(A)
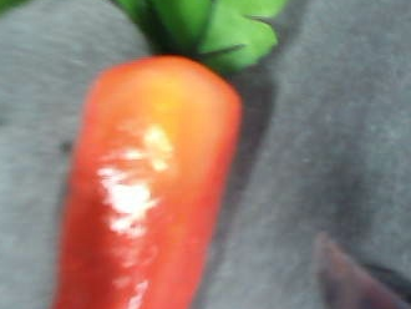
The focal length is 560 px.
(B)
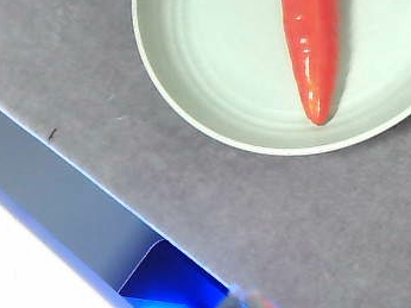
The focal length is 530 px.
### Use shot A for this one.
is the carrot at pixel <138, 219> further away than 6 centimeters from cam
Yes

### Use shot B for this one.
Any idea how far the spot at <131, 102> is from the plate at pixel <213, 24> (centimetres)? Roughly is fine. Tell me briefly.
7 centimeters

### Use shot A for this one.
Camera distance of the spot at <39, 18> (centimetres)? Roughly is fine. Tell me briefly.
17 centimeters, roughly.

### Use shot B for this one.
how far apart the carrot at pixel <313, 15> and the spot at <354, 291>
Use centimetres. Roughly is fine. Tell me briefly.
My estimate is 15 centimeters.

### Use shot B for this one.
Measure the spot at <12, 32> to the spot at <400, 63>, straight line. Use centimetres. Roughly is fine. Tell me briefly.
It's about 26 centimeters.

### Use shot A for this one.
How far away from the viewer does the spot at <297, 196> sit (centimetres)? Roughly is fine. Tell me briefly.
Depth: 16 centimeters.

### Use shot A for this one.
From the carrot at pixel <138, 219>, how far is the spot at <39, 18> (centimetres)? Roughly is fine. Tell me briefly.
roughly 8 centimeters

